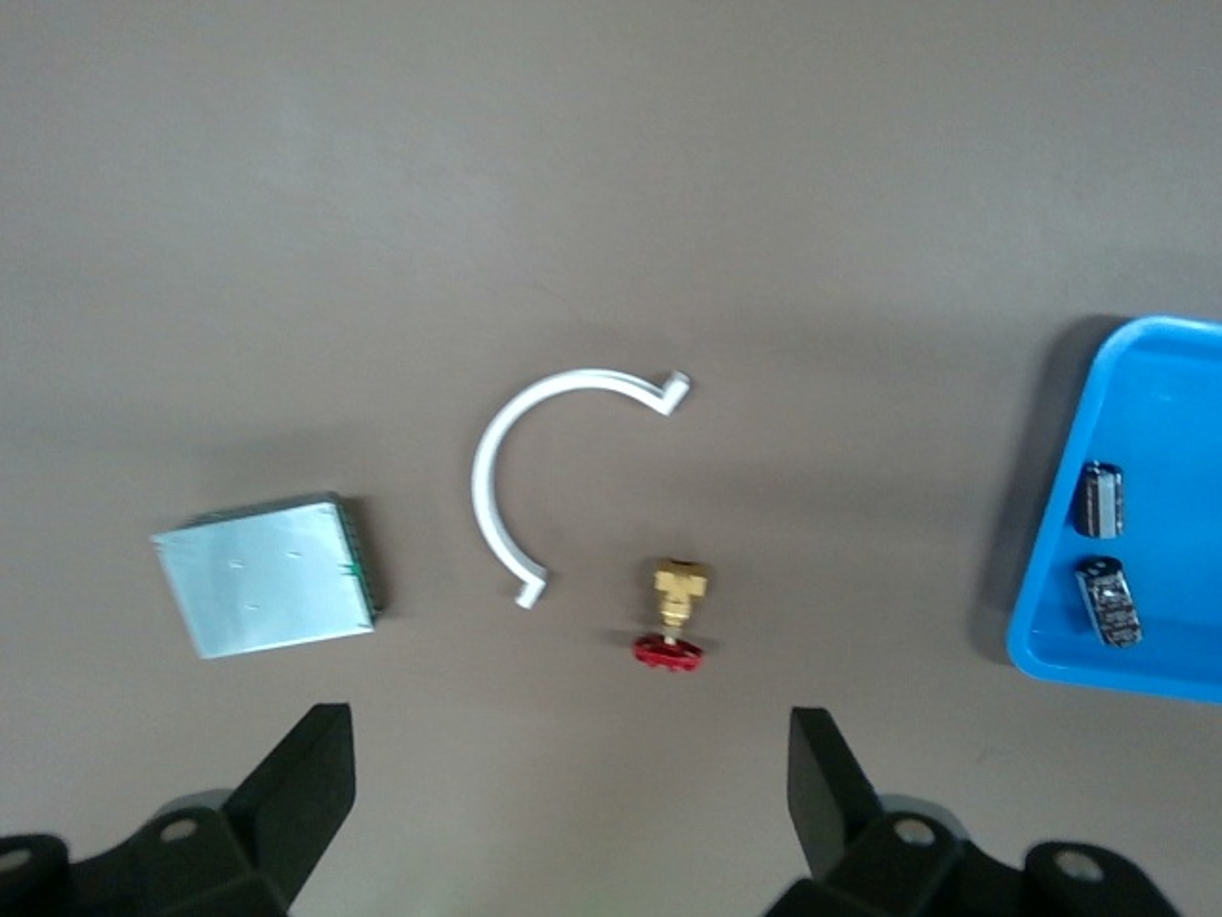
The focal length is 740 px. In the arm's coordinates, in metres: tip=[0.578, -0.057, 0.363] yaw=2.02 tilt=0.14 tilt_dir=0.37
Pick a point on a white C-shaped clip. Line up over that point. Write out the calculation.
White C-shaped clip: pixel (663, 400)
Going straight down, the gripper lands at: (607, 436)
Offset right in the image ≈ 0.038 m
Offset up in the image ≈ 0.028 m
Image right, in the arm's axes = (cos(yaw), sin(yaw)) = (cos(2.02), sin(2.02)) = (-0.434, 0.901)
Image up, in the arm's axes = (-sin(yaw), cos(yaw)) = (-0.901, -0.434)
Move = offset right * image right + offset up * image up = 0.038 * (-0.434, 0.901) + 0.028 * (-0.901, -0.434) = (-0.042, 0.022) m
Target = tip + move = (0.578, -0.057) + (-0.042, 0.022) = (0.536, -0.035) m
Distance to move = sqrt((-0.042)^2 + 0.022^2) = 0.047 m
Lined up to begin with (within 0.02 m)? 0.047 >= 0.02, so no
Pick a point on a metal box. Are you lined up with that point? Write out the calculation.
Metal box: pixel (270, 574)
Going straight down, the gripper lands at: (607, 436)
Offset right in the image ≈ -0.237 m
Offset up in the image ≈ -0.086 m
Image right, in the arm's axes = (cos(yaw), sin(yaw)) = (cos(2.02), sin(2.02)) = (-0.434, 0.901)
Image up, in the arm's axes = (-sin(yaw), cos(yaw)) = (-0.901, -0.434)
Move = offset right * image right + offset up * image up = -0.237 * (-0.434, 0.901) + (-0.086) * (-0.901, -0.434) = (0.180, -0.176) m
Target = tip + move = (0.578, -0.057) + (0.180, -0.176) = (0.758, -0.233) m
Distance to move = sqrt(0.180^2 + (-0.176)^2) = 0.252 m
Lined up (within 0.02 m)? 0.252 >= 0.02, so no
